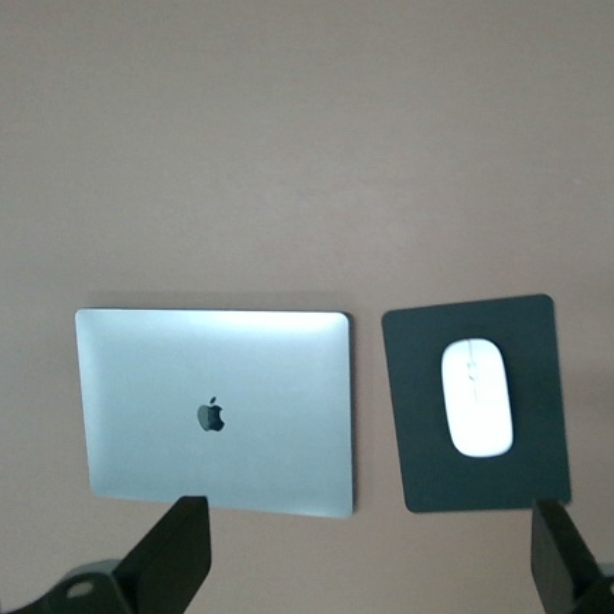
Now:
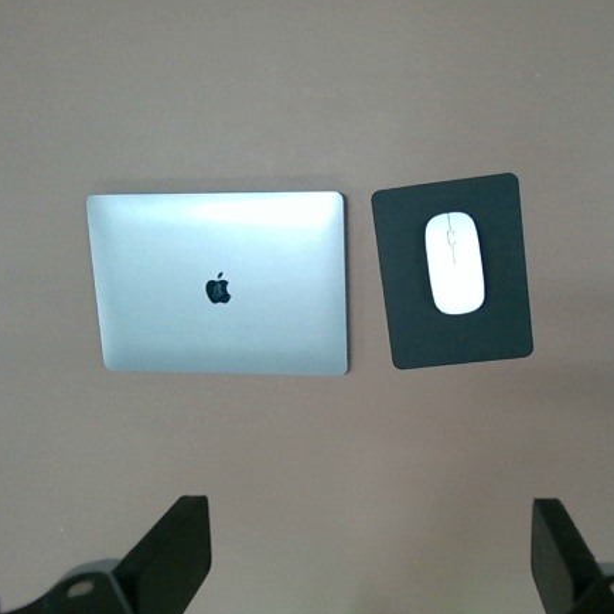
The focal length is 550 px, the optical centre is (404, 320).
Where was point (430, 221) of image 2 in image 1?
[448, 348]
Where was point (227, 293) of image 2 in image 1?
[220, 420]
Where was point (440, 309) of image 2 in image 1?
[460, 450]
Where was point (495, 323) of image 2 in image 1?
[526, 468]
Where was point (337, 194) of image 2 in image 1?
[342, 316]
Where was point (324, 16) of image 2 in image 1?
[330, 118]
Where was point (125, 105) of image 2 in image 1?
[118, 214]
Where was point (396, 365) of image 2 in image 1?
[410, 508]
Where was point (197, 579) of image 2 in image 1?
on the gripper
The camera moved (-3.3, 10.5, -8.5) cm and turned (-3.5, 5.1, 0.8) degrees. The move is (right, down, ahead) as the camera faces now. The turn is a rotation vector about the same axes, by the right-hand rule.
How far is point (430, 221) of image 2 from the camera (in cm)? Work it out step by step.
Same point in image 1: (448, 348)
Lens distortion: small
Corrected for the turn = (448, 348) rotated by (3.5, -5.1, -0.8) degrees = (399, 314)
Parallax in y = 314 - 221 = 93 px
Pixels from centre = 314 - 320 = -6 px
Depth = (focal length × move down - pixels from centre × move ahead) / parallax = (550 × 10.5 - (-6) × (-8.5)) / 93 = (5775 - 51) / 93 = 5724 / 93 = 61.5 cm
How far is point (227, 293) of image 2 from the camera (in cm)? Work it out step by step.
Same point in image 1: (220, 420)
Lens distortion: small
Corrected for the turn = (220, 420) rotated by (3.5, -5.1, -0.8) degrees = (167, 391)
Parallax in y = 391 - 293 = 98 px
Pixels from centre = 391 - 320 = 71 px
Depth = (focal length × move down - pixels from centre × move ahead) / parallax = (550 × 10.5 - 71 × (-8.5)) / 98 = (5775 - (-603.5)) / 98 = 6378.5 / 98 = 65.1 cm
